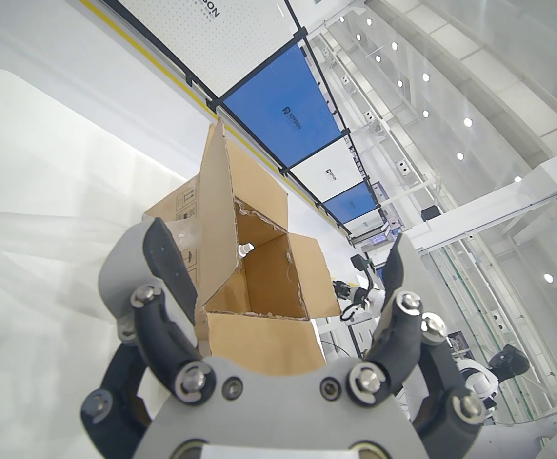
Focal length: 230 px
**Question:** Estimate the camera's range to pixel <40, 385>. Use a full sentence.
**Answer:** The distance from the camera to pixel <40, 385> is 0.25 m.

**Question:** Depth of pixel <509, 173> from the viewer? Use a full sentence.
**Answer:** In camera coordinates, pixel <509, 173> has a depth of 4.64 m.

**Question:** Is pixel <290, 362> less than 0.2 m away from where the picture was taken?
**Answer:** Nope.

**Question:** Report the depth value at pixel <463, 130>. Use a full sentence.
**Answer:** Judging by eye, pixel <463, 130> is 5.27 m from the camera.

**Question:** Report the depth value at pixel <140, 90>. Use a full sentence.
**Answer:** Seen from the camera, pixel <140, 90> lies at a depth of 1.52 m.

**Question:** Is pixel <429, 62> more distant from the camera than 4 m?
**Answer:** Yep.

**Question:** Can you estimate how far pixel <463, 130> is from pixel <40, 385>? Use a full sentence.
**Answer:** Pixel <40, 385> and pixel <463, 130> sit about 7.31 m from each other.

